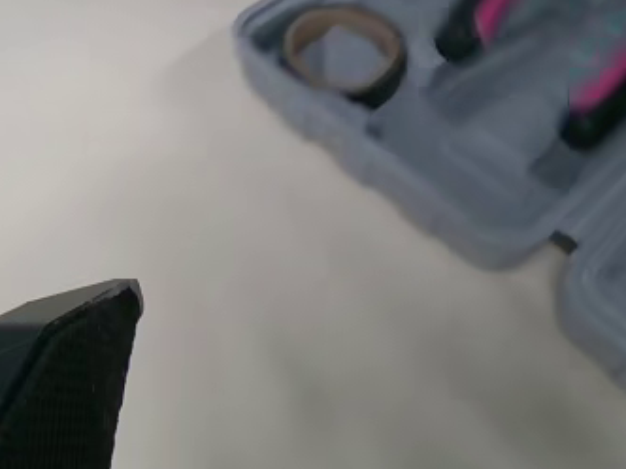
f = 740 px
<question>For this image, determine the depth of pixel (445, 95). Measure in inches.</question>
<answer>9.5 inches or so.</answer>
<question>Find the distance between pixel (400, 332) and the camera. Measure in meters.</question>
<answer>The camera is 0.201 meters from pixel (400, 332).</answer>
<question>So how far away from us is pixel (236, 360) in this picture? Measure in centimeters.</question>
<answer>19.4 centimeters or so.</answer>
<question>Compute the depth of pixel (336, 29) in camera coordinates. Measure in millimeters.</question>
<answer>About 251 millimeters.</answer>
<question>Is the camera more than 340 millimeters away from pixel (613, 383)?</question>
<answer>No</answer>
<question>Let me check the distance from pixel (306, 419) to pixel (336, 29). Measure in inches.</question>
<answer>Best guess: 5.2 inches.</answer>
